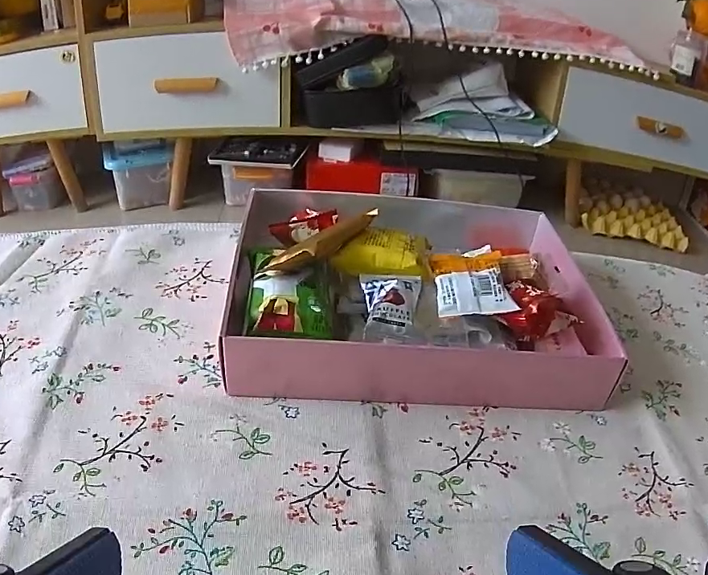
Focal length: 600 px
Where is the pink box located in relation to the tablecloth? The pink box is resting on top of the tablecloth.
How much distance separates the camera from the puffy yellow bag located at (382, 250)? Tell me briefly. Roughly 38.8 cm.
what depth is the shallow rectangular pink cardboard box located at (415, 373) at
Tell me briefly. Maybe 34.4 cm.
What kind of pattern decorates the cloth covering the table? Floral sprigs and branches
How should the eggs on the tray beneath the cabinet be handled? Gently, keeping the tray level
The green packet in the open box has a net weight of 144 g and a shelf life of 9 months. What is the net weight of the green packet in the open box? The green packet has a net weight of 144 g.
